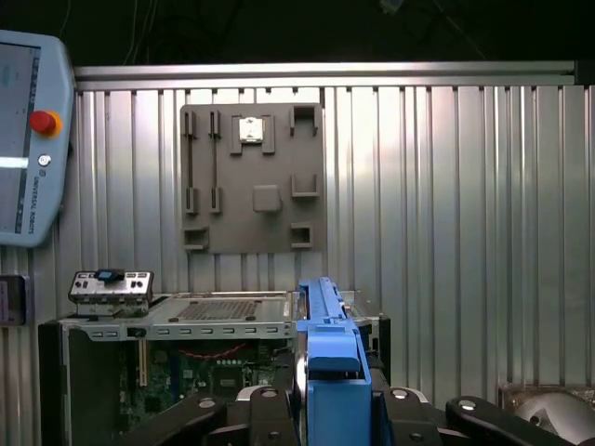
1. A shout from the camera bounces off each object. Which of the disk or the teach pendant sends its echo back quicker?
the disk
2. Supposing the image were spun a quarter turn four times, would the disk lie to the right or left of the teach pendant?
right
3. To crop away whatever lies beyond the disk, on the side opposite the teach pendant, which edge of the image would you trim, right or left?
right
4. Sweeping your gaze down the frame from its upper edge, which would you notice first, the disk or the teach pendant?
the teach pendant
